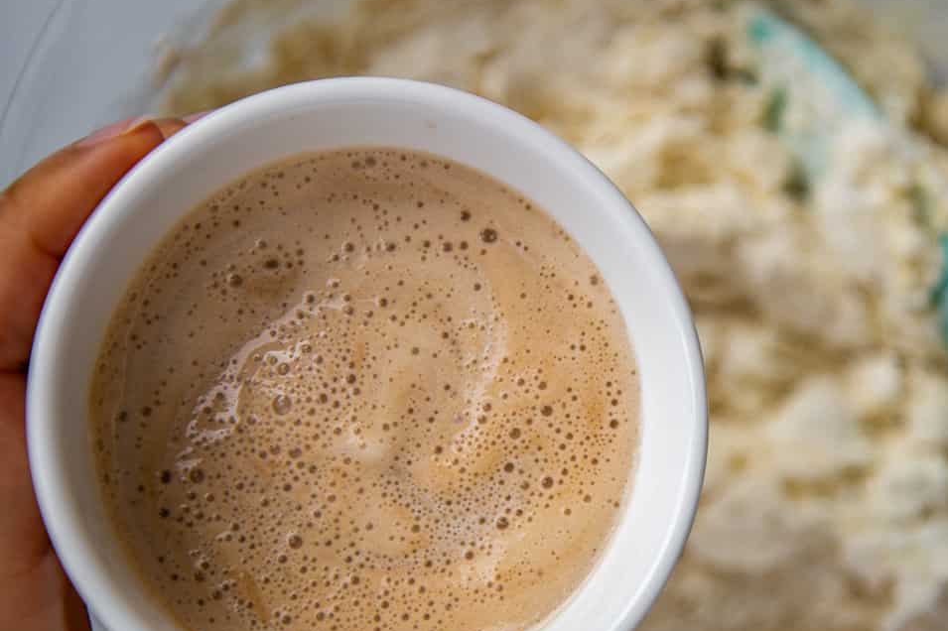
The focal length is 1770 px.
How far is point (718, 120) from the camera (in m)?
0.32
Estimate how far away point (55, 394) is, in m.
0.22
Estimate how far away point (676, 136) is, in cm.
30.7
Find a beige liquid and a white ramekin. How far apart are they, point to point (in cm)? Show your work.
Beige liquid: at (364, 417), depth: about 23.7 cm
White ramekin: at (515, 169), depth: about 23.3 cm
Offset across the image: about 3.9 cm
Depth offset = 23.7 - 23.3 = 0.4 cm
Distance = sqrt(offset across the image^2 + depth offset^2) = sqrt(3.9^2 + 0.4^2) = 3.9 cm
